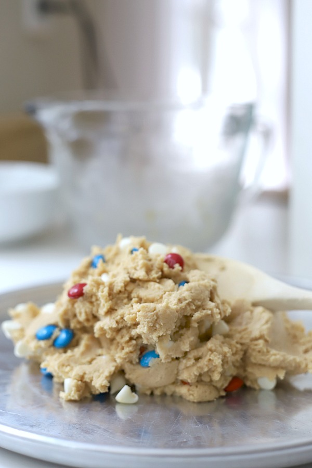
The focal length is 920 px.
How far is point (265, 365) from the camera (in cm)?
69.3
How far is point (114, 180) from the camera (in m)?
0.994
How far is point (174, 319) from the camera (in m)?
0.672
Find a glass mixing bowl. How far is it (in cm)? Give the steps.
Pixel: (147, 166)
Endpoints: (50, 154), (239, 177)
Span in pixels = √((239 - 50)² + (177 - 154)²) = 190 px
Actual span ≈ 20.5 cm
Depth = focal length × actual span / span in pixels = 920 × 20.5 / 190 = 99.3 cm
